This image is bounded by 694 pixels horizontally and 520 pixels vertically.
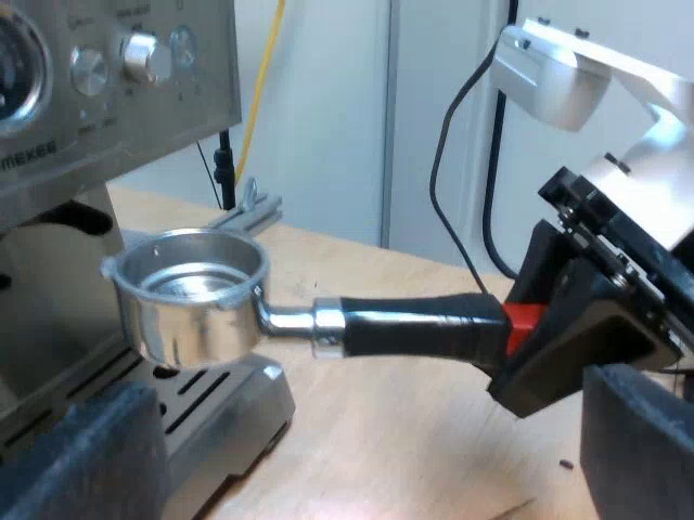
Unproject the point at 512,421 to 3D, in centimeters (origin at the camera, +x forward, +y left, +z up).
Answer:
(49.8, -11.8, -11.0)

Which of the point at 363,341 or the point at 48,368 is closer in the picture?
the point at 363,341

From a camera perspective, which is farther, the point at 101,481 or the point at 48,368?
the point at 48,368

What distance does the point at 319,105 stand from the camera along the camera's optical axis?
4.259ft

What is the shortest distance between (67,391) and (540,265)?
1.021 feet

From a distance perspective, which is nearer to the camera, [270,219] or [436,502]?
[436,502]

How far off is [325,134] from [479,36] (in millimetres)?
352

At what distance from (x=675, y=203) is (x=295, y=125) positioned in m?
1.15

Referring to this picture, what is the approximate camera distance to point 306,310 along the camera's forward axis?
12.05 inches

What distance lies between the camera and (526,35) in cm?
25.7

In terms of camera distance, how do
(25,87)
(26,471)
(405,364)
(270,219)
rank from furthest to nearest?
(270,219), (405,364), (25,87), (26,471)

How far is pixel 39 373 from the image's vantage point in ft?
1.41

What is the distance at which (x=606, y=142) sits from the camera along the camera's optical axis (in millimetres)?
1216

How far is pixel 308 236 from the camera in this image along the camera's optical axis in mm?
766

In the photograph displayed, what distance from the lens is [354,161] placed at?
1339mm

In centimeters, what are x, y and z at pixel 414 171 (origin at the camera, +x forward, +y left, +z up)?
(132.1, -11.8, 21.1)

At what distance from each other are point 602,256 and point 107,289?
0.35m

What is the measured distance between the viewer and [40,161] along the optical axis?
0.862 ft

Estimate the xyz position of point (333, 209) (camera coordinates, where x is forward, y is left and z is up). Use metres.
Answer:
(1.405, 0.048, 0.143)

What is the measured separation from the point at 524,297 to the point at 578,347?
4.8cm

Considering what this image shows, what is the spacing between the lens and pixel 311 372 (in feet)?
1.78

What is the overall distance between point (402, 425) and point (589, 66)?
323 mm

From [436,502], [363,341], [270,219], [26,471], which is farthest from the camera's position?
[270,219]
